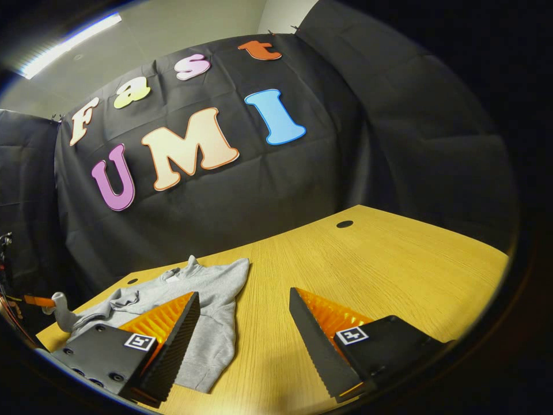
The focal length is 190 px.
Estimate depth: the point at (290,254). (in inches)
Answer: Around 19.3 inches
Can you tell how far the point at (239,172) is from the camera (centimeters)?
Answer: Around 69.1 centimeters
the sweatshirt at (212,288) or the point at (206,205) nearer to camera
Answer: The sweatshirt at (212,288)
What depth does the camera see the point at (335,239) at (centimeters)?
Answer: Around 48.7 centimeters
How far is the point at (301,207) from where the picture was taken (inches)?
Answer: Around 28.9 inches
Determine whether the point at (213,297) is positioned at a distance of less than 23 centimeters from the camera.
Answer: No
